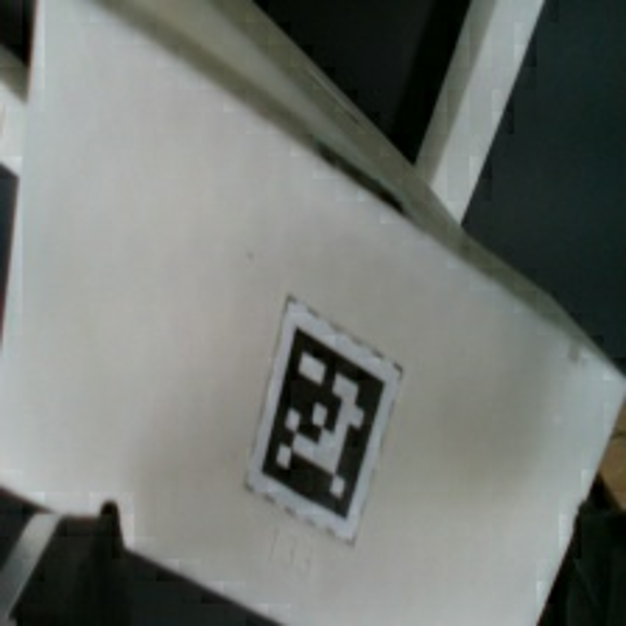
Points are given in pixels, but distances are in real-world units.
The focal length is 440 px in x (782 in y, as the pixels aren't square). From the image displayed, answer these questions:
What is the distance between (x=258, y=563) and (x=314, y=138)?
2.04 inches

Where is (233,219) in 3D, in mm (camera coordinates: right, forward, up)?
(-15, 80, 9)

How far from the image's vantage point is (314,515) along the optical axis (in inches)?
3.66

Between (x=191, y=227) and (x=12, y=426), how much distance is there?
41 millimetres

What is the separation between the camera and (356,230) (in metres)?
0.08

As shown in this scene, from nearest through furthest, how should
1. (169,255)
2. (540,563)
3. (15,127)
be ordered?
(169,255) → (540,563) → (15,127)

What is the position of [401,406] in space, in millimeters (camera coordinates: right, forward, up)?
(17, 90, -11)

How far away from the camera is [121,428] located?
86 millimetres

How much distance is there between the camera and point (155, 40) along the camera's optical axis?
7.3 centimetres

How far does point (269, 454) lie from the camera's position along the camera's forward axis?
0.09 meters

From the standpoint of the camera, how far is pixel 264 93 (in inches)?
3.59

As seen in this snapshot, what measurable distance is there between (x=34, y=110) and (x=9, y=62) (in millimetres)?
181

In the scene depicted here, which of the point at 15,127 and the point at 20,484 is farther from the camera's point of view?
the point at 15,127

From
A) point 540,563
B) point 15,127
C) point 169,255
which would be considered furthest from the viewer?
point 15,127

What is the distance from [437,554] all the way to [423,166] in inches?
6.49

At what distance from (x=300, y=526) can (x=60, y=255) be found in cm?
5.4

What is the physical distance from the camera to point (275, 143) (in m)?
0.08

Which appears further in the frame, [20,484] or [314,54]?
[314,54]

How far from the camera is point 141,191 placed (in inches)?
3.04

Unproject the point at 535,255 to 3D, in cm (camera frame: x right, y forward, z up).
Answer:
(13.4, 27.2, 1.8)

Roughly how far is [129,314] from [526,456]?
0.08 metres

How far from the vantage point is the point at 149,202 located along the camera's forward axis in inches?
3.06

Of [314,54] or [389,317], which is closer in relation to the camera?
[389,317]
